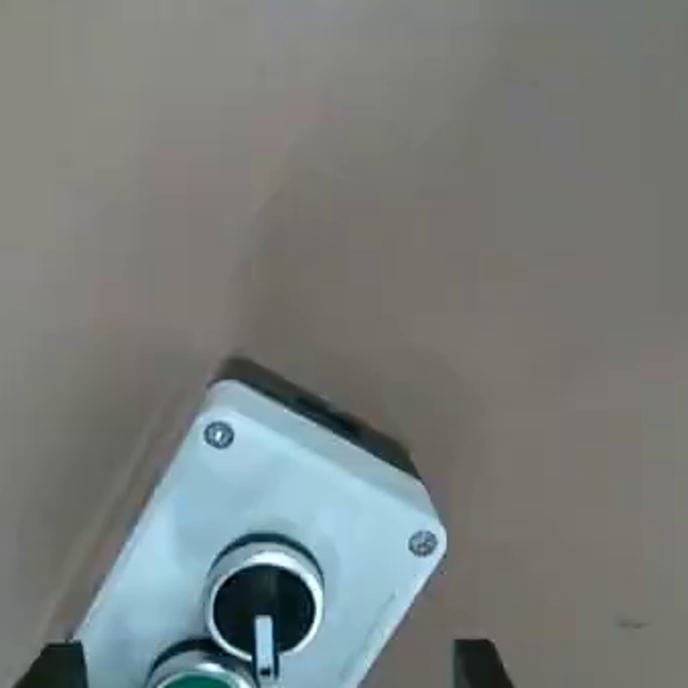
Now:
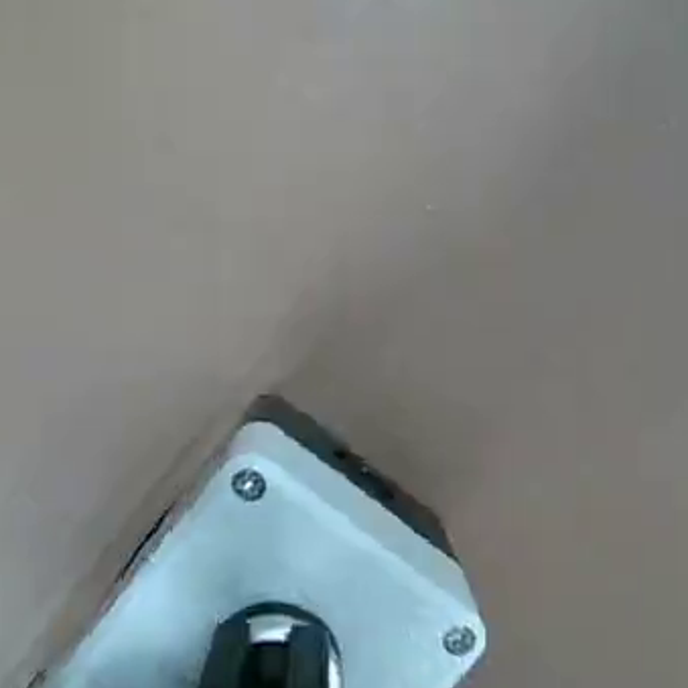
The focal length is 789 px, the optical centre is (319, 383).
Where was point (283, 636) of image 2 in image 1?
[267, 559]
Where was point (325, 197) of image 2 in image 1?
[258, 170]
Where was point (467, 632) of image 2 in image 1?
[430, 535]
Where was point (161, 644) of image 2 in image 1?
[166, 584]
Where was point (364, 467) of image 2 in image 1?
[329, 410]
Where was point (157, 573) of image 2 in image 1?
[152, 524]
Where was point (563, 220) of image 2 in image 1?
[477, 161]
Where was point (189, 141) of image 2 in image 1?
[127, 136]
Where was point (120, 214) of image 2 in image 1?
[74, 212]
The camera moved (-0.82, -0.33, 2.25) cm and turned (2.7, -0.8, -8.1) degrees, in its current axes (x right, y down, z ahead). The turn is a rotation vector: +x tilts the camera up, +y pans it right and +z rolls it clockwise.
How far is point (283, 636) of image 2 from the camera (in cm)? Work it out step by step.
Match in image 1: (267, 559)
Lens distortion: small
Without the rotation = (267, 559) rotated by (-2.7, 0.8, 8.1) degrees = (250, 590)
Parallax in y = 590 − 636 = -46 px
Pixels from centre = 590 − 383 = 207 px
Depth = (focal length × move down − pixels from centre × move ahead) / parallax = (789 × (-0.33) − 207 × 2.25) / (-46) = (-260.37 − 465.75) / (-46) = -726.12 / (-46) = 15.8 cm
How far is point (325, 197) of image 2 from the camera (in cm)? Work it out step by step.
Match in image 1: (258, 170)
Lens distortion: small
Without the rotation = (258, 170) rotated by (-2.7, 0.8, 8.1) degrees = (297, 204)
Parallax in x = 297 − 325 = -28 px
Pixels from centre = 297 − 319 = -22 px
Depth = (focal length × move right − pixels from centre × move ahead) / parallax = (789 × (-0.82) − (-22) × 2.25) / (-28) = (-646.98 − (-49.5)) / (-28) = -597.48 / (-28) = 21.3 cm
